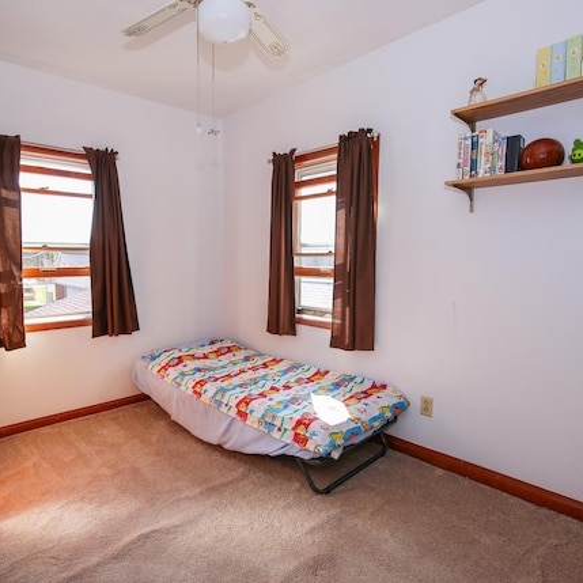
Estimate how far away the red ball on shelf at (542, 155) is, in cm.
185.6
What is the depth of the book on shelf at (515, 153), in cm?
195.9
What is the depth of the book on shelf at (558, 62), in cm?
180.1
